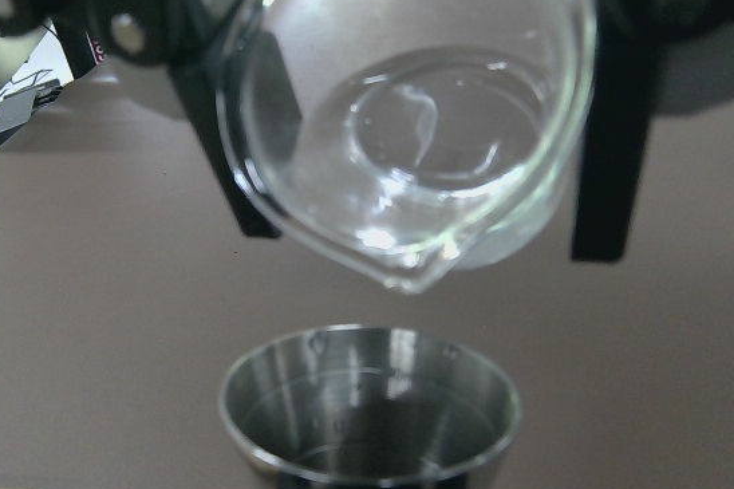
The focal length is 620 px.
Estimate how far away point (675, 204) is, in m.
0.468
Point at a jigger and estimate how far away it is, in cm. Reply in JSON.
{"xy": [369, 415], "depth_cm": 11.8}
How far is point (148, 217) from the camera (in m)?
0.554
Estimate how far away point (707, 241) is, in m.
0.428
